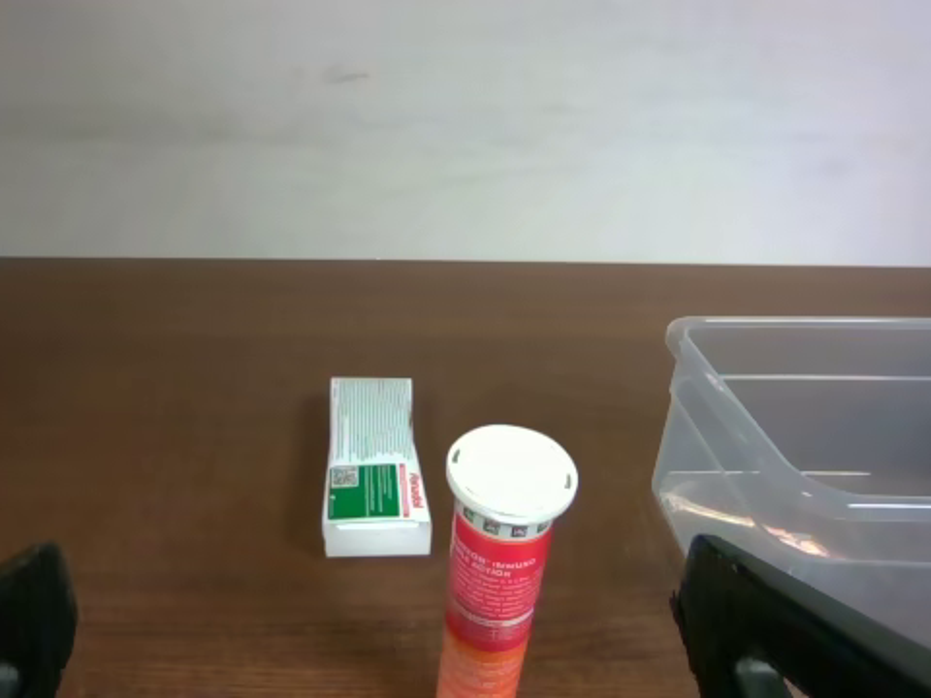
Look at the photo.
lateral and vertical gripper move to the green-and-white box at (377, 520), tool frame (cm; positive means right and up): (-0.1, -12.9)
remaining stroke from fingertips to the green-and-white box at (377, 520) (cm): 15.8
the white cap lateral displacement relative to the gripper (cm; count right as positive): 3.4
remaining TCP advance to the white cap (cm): 6.1
